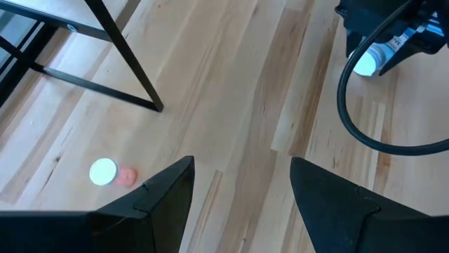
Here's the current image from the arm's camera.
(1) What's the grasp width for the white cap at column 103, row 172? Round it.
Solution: Roughly 0.03 meters.
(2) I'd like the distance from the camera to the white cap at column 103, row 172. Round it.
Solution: Somewhere near 0.22 meters.
